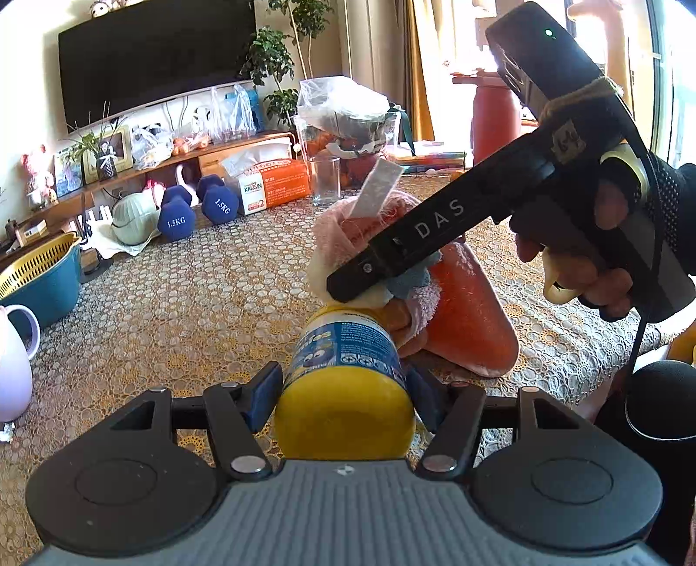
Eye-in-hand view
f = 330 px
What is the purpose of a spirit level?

A spirit level is used to check whether a surface is horizontal or vertical.

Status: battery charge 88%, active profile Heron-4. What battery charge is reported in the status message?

88%

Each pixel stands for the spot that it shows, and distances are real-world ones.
What is the Euclidean distance between the point at (81, 397) and the point at (99, 350)?

about 6.3 cm

How far into the scene is the point at (471, 434), counting from the camera?

about 6.8 cm

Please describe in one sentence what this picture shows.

A black gripper is positioned around a yellow container with a blue label, while another hand-held device marked "DAS" is visible beside it in a room with various household items.

In terms of distance to the camera, which is greater: the point at (219, 363) or the point at (466, 304)?

the point at (219, 363)

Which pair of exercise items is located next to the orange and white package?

The blue dumbbells.

The point at (81, 397) — depth?

about 20.5 cm

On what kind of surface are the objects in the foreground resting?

They are resting on a surface covered with a patterned, lace-like cloth.

